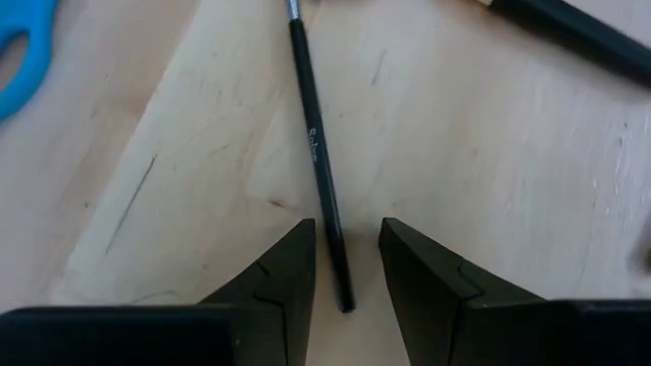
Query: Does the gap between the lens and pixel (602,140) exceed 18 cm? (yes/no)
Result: no
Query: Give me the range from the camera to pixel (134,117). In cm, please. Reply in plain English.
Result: Estimated at 12.1 cm.
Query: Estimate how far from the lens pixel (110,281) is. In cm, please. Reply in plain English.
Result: That's 10.9 cm.
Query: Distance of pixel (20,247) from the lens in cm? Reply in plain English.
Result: The depth is 11.2 cm.
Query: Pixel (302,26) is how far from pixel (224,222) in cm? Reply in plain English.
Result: 7.6 cm or so.
